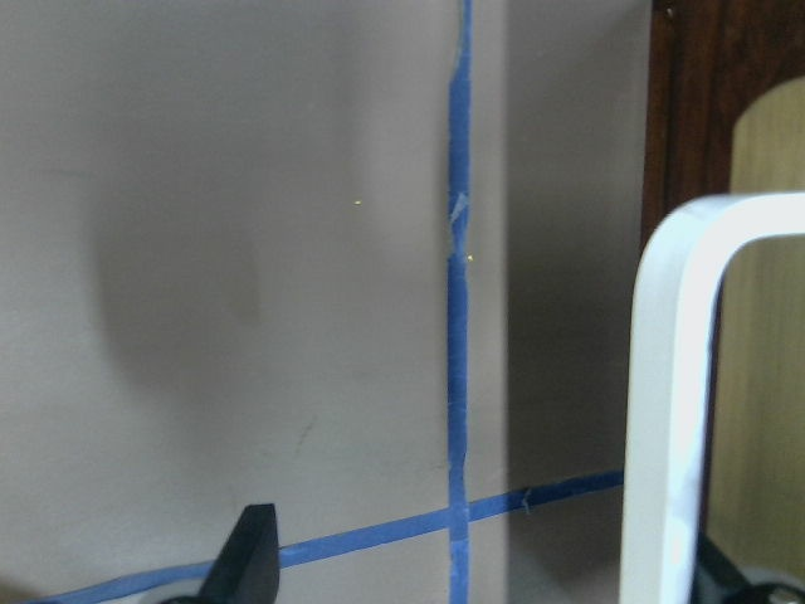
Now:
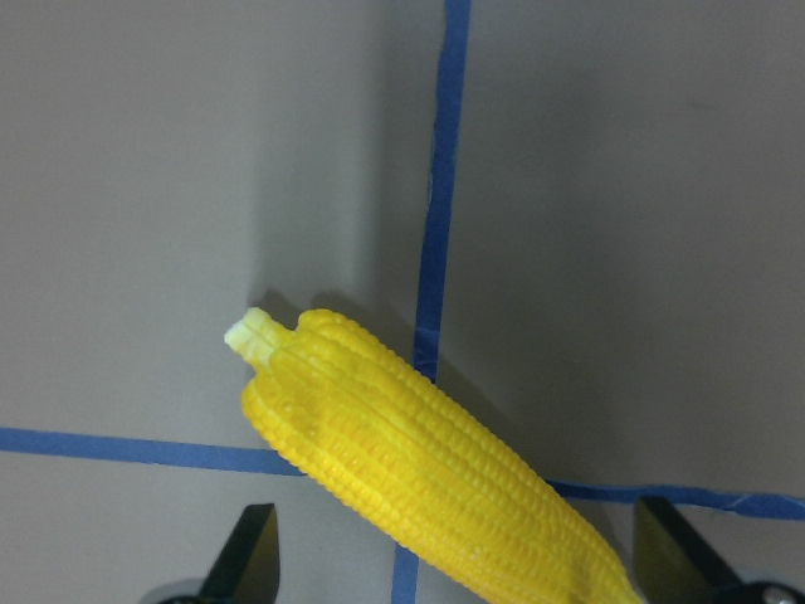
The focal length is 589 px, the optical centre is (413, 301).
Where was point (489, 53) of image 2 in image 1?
out of view
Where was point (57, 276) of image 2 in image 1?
out of view
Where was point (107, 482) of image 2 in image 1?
out of view
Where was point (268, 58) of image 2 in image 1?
out of view
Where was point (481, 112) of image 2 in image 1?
out of view
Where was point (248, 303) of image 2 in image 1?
out of view
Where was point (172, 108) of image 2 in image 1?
out of view
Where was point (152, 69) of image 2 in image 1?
out of view
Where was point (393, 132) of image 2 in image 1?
out of view
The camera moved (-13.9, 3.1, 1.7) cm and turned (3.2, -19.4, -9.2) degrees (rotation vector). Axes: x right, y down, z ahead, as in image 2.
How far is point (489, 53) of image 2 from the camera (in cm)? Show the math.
In image 1: out of view, so can't triangulate
Depth ~ 22.0 cm
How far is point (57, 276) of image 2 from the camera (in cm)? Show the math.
In image 1: out of view, so can't triangulate
Depth ~ 23.5 cm
